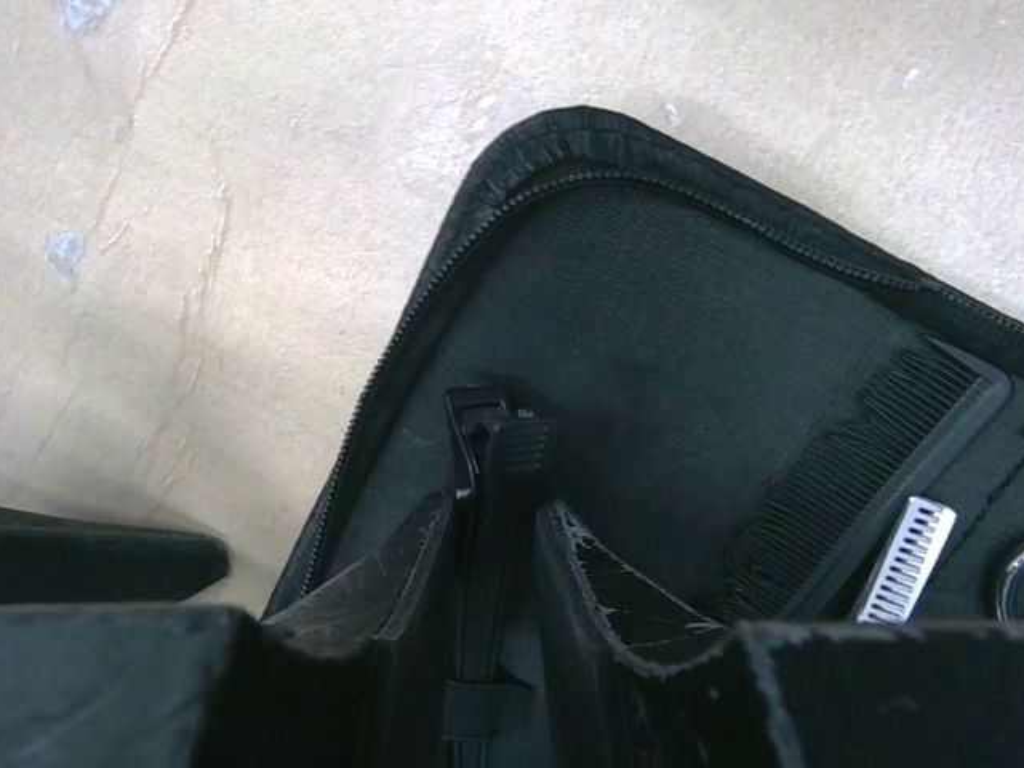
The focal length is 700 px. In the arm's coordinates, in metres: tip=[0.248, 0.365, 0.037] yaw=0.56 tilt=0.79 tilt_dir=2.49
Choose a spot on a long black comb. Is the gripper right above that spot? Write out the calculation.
Long black comb: at (938, 392)
Where the gripper would land: (496, 516)
Offset right in the picture: about 0.084 m
Offset up in the picture: about 0.027 m
Picture right, in the arm's axes = (cos(yaw), sin(yaw)) = (cos(0.56), sin(0.56)) = (0.847, 0.531)
Picture up, in the arm's axes = (-sin(yaw), cos(yaw)) = (-0.531, 0.847)
Move = offset right * picture right + offset up * picture up = 0.084 * (0.847, 0.531) + 0.027 * (-0.531, 0.847) = (0.057, 0.067) m
Target = tip + move = (0.248, 0.365) + (0.057, 0.067) = (0.305, 0.432) m
Length of the move = sqrt(0.057^2 + 0.067^2) = 0.088 m
Lined up (within 0.02 m)? 0.088 >= 0.02, so no
